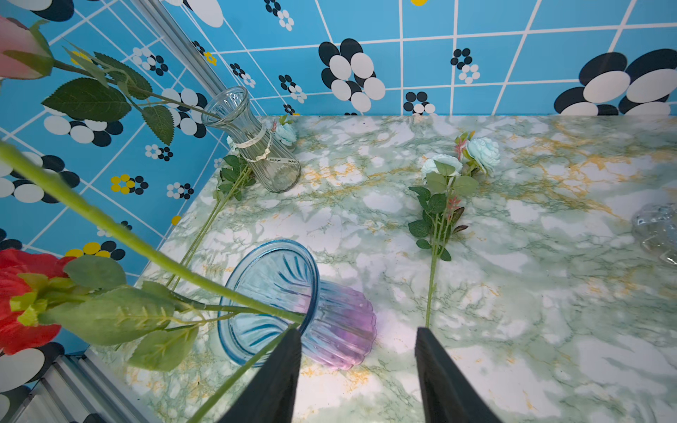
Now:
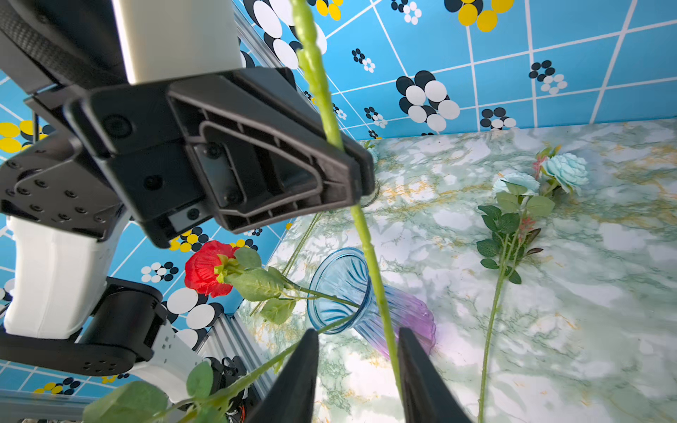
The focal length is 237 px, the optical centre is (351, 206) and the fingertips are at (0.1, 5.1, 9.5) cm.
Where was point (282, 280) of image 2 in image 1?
[171, 299]
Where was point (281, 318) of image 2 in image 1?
[172, 359]
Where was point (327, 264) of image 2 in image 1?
[248, 264]
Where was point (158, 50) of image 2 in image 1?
out of view
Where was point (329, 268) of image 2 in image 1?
[251, 268]
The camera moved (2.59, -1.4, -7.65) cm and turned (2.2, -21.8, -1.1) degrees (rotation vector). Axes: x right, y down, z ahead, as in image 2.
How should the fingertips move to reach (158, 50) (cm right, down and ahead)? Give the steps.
Same point in image 1: out of view, so can't triangulate
Depth by eye ≈ 10.5 cm
Right of the camera ≈ -8.6 cm
Down from the camera ≈ -6.5 cm
From the fingertips = (right, down, depth) − fingertips = (-8.6, -6.5, 10.5) − (0.1, 5.1, 9.5) = (-8.7, -11.6, 1.0) cm
Is that point where the fingertips would close? no
